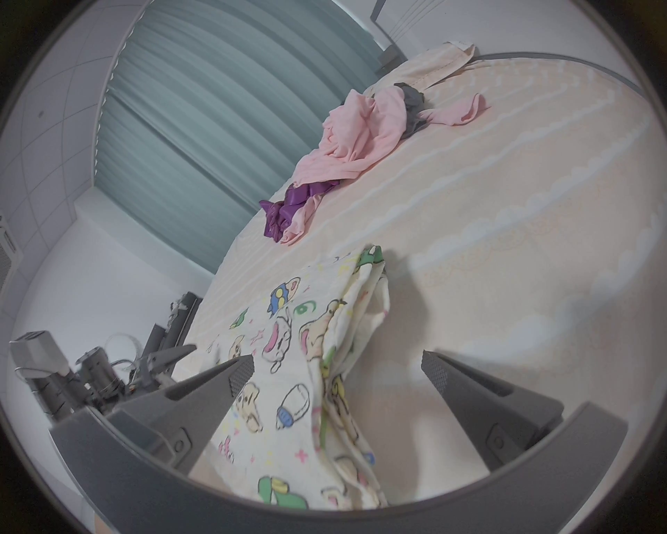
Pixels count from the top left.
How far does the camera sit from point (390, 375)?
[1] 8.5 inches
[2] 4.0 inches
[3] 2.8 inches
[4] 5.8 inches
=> 2
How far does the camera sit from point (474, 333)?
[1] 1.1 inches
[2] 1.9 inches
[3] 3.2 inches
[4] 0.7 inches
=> 3
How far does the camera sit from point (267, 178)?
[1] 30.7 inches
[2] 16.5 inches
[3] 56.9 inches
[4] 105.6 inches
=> 3
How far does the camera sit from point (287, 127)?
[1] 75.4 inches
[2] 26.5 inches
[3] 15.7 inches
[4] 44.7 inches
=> 4
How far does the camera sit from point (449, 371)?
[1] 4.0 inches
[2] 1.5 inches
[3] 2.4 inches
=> 3
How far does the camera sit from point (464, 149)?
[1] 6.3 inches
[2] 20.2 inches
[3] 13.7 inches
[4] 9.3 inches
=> 1
